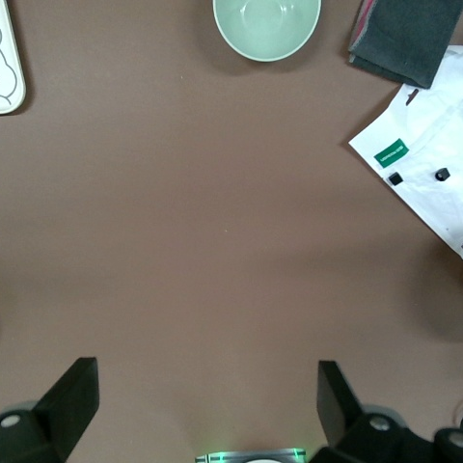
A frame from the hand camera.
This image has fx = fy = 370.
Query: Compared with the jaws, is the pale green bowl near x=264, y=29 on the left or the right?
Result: Right
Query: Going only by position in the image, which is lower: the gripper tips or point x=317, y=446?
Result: Point x=317, y=446
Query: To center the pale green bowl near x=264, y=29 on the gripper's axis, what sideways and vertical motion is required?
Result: 4.9 centimeters to the right, 27.5 centimeters up
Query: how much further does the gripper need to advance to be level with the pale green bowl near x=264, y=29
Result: Around 32.7 centimeters
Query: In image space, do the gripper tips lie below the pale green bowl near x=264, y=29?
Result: Yes
